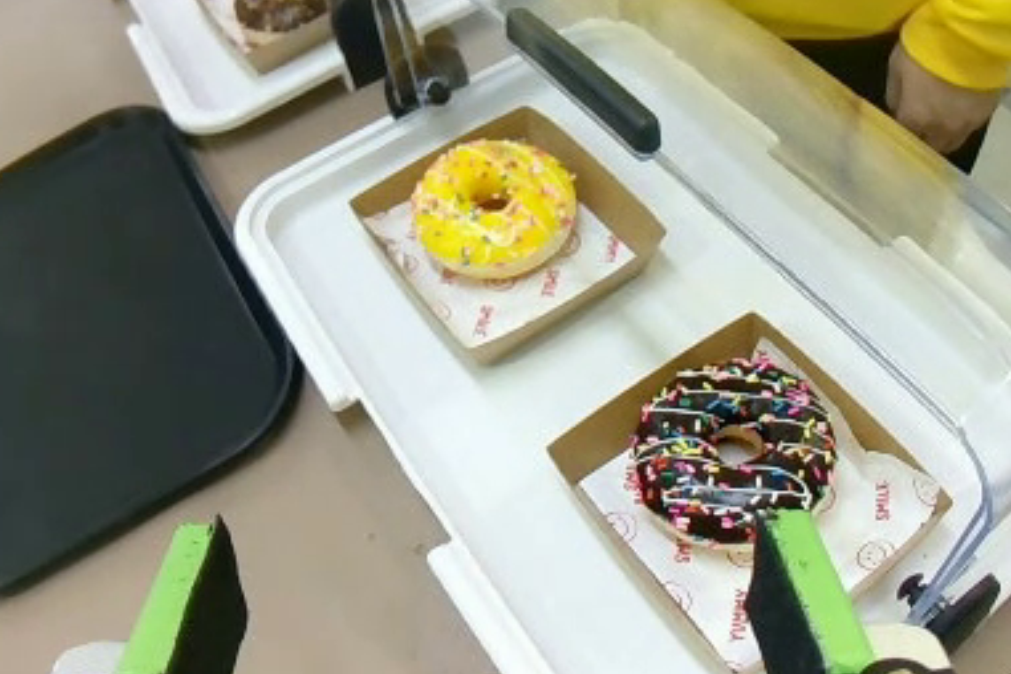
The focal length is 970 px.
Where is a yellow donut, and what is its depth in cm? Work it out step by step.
Pixel: (492, 202)
Edge pixels: (415, 209), (574, 209)
Size in pixels = 574 − 415 = 159 px
Physical size ≈ 9.3 cm
Depth = focal length × physical size ÷ size in pixels = 970 × 9.3 ÷ 159 = 56.7 cm
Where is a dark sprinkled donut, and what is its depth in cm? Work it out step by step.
Pixel: (752, 402)
Edge pixels: (638, 476), (831, 428)
Size in pixels = √((831 − 638)² + (476 − 428)²) = 199 px
Physical size ≈ 9.6 cm
Depth = focal length × physical size ÷ size in pixels = 970 × 9.6 ÷ 199 = 46.8 cm
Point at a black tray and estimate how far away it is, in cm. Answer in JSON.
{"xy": [86, 346], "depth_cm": 58.7}
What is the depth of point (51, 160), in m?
0.710
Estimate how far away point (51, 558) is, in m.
0.481
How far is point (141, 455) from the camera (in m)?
0.530
